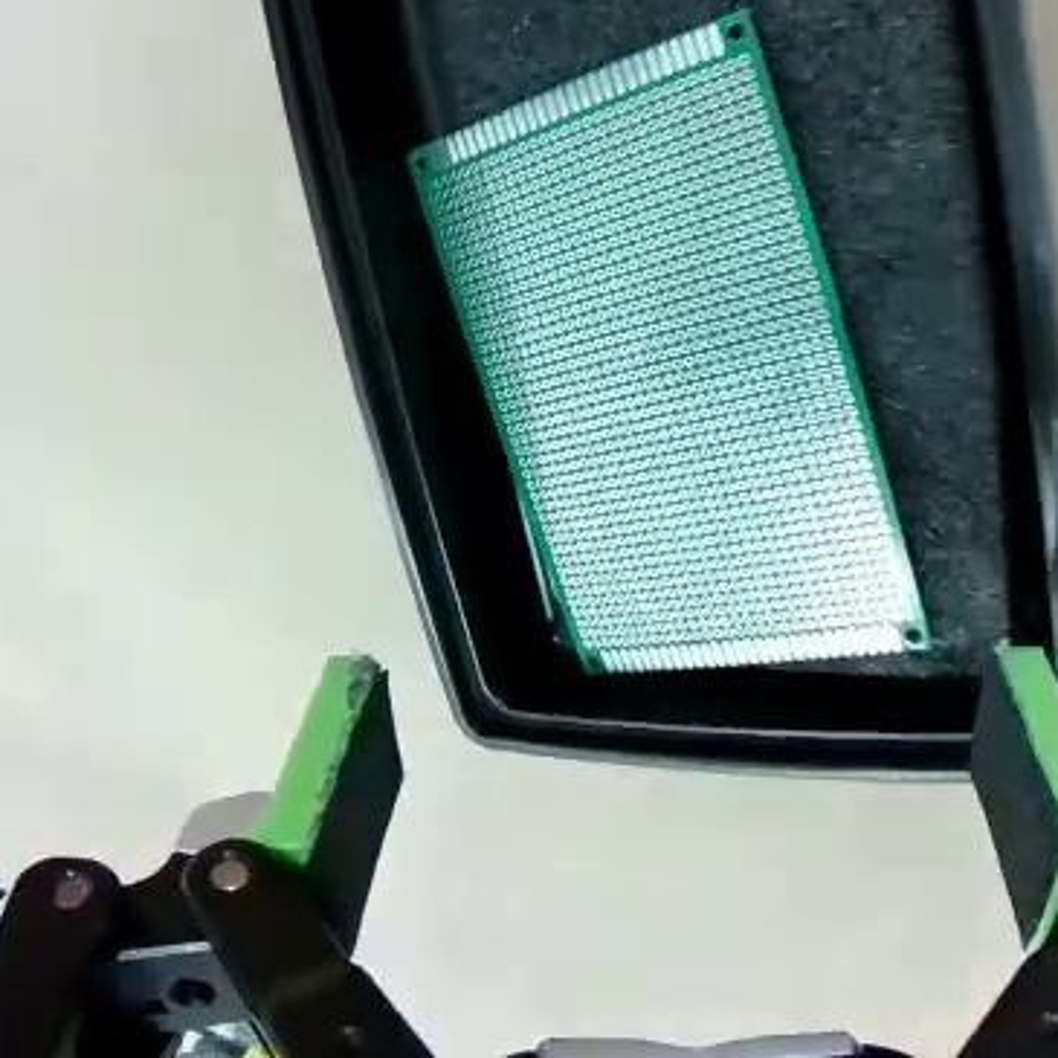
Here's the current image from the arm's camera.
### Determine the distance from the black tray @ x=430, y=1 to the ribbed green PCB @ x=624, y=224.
Somewhere around 63 mm.

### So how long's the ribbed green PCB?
Maybe 120 mm.

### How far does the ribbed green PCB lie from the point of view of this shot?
Around 191 mm.

